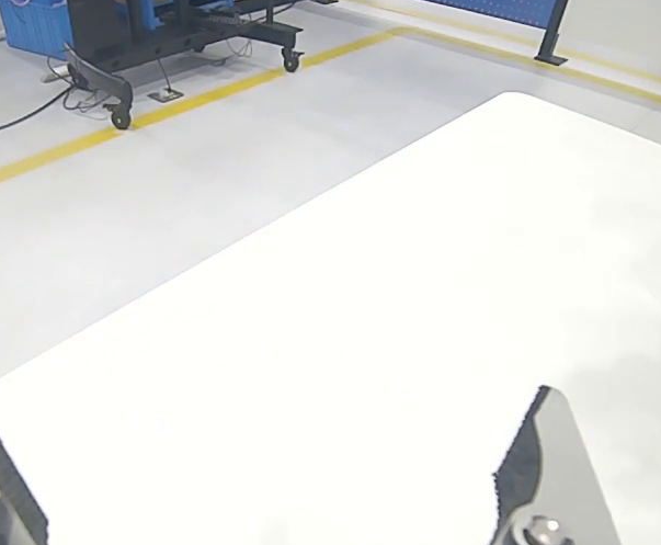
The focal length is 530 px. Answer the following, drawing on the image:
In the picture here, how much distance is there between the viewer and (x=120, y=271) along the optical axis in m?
1.38

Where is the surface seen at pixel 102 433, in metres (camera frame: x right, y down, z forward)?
(-0.136, 0.095, 0.291)

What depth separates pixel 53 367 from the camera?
0.33m

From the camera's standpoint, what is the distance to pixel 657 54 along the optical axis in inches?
111.88

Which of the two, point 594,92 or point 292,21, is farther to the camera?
point 292,21

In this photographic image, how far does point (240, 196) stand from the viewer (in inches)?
68.25

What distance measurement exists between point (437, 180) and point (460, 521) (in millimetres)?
394

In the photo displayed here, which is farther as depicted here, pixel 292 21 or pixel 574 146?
pixel 292 21

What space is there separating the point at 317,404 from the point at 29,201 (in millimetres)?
1614

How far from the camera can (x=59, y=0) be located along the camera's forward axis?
236.7 centimetres

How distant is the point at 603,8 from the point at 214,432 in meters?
3.26

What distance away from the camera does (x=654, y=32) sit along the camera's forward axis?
9.230 ft

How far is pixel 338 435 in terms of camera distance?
12.47 inches

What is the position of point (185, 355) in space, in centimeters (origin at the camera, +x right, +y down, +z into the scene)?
(-9.9, 5.6, 35.2)

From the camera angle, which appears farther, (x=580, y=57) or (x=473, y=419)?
(x=580, y=57)

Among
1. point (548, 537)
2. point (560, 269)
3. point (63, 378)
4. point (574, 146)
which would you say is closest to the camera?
point (548, 537)

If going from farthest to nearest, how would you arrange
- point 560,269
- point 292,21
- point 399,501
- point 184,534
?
point 292,21 > point 560,269 > point 399,501 > point 184,534

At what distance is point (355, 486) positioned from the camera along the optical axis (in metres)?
0.29

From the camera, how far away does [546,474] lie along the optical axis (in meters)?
0.10

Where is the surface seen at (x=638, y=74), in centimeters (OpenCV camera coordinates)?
(152.5, -97.5, 292.5)

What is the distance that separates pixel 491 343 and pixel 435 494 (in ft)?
0.48

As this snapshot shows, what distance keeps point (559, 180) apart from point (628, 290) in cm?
18.7

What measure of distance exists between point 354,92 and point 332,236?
7.132 ft
